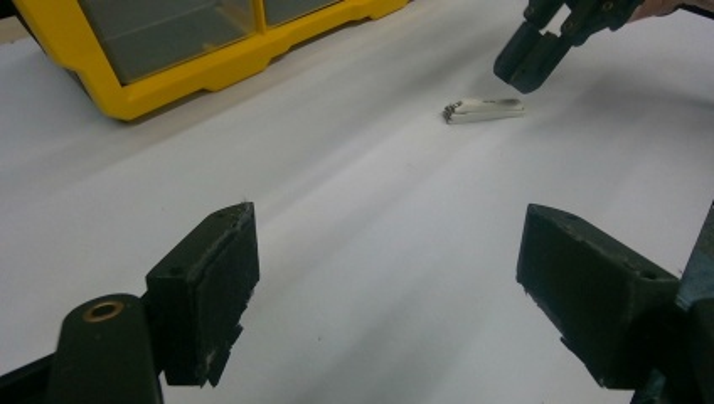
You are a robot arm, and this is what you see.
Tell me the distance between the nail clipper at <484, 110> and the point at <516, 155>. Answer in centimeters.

roughly 5.0 centimeters

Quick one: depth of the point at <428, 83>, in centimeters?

Maybe 33.1 centimeters.

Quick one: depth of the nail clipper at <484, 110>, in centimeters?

Looks like 30.7 centimeters.

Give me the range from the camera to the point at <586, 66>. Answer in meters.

0.367 meters.

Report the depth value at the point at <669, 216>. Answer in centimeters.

It's roughly 26.2 centimeters from the lens.

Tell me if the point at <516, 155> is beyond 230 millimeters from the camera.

Yes

